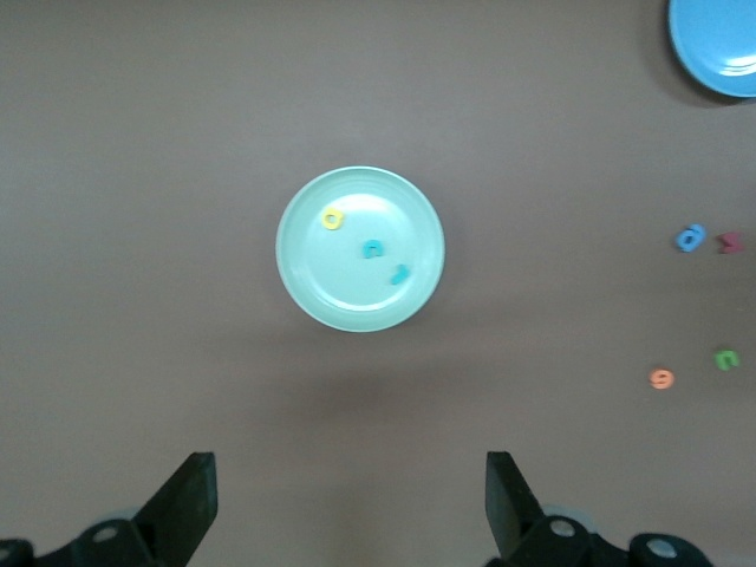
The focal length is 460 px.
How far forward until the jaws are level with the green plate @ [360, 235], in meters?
0.403 meters
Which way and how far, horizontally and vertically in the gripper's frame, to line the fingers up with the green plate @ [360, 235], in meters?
left by 0.016 meters, up by 0.092 meters
